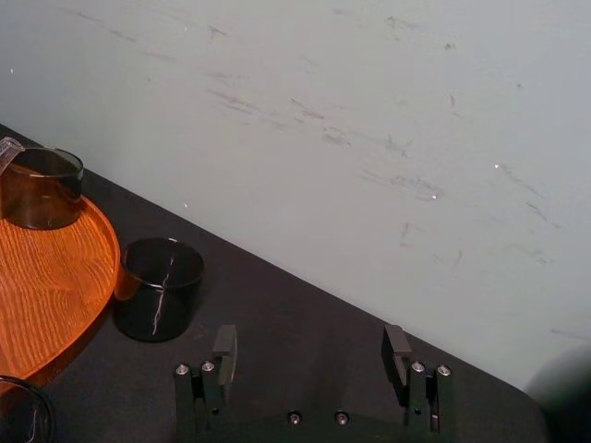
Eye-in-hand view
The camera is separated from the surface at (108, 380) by 25 cm.
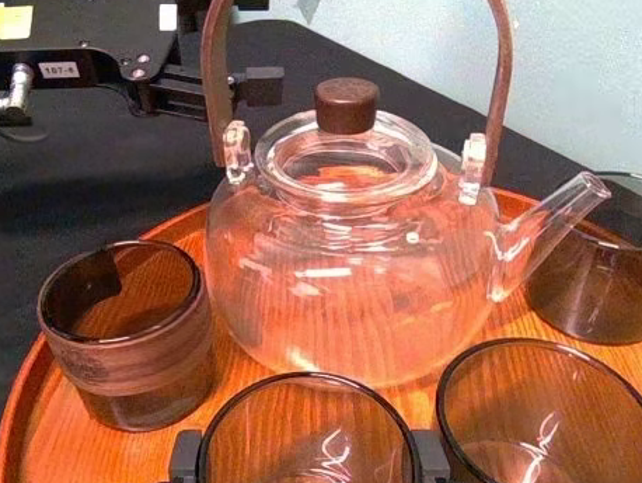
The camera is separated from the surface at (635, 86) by 39 cm.
